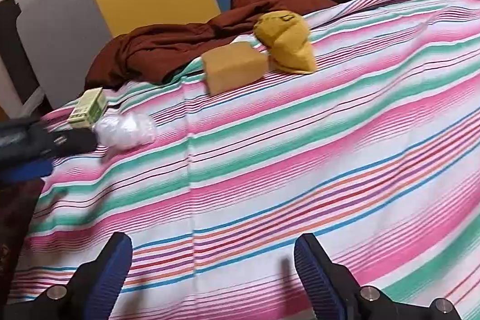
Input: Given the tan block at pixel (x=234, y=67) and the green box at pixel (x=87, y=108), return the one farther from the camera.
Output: The green box
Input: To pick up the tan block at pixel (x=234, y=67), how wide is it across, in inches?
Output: 3in
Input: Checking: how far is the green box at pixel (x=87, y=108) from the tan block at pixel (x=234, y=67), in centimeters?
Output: 20cm
